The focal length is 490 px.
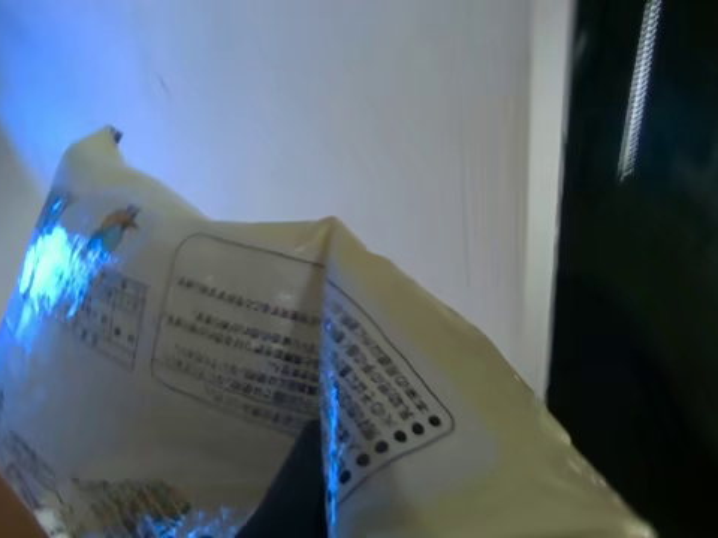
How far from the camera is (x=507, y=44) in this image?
8.01 inches

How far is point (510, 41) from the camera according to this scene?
0.203 metres

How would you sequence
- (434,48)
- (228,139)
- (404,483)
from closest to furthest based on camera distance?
(404,483)
(434,48)
(228,139)

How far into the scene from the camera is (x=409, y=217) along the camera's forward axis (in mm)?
252

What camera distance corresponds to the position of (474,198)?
24.3cm

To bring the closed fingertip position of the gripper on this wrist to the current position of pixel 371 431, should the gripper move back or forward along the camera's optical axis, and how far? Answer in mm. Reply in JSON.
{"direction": "back", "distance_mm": 26}

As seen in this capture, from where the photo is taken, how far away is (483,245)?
0.257 m

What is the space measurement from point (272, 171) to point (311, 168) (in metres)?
0.020

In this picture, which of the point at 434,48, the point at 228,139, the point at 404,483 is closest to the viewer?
the point at 404,483

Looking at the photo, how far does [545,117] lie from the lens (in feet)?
0.724

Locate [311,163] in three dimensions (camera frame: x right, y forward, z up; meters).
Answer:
(-0.024, 0.239, 0.052)

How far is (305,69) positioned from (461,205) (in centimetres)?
9.9

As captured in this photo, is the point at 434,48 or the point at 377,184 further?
the point at 377,184

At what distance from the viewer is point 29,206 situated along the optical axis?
26.2cm

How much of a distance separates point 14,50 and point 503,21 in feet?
0.716

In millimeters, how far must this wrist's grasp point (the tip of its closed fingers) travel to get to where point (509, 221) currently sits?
183

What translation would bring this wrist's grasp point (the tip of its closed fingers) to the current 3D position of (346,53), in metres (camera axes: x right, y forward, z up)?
(-0.001, 0.115, 0.128)

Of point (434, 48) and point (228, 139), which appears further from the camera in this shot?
point (228, 139)

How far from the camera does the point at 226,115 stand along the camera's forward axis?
22.7cm

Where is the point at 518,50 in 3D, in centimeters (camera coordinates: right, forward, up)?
(6.6, 20.4, 9.2)

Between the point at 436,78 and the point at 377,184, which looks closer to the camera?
the point at 436,78

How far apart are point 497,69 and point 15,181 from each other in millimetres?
252

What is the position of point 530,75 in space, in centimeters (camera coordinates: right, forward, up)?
(7.3, 20.9, 8.3)

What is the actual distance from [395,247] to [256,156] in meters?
0.086

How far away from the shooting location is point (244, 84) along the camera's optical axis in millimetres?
219

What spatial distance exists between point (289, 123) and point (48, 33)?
0.114 meters

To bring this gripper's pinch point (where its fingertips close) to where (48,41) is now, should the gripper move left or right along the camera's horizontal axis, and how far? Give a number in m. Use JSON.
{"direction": "left", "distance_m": 0.137}
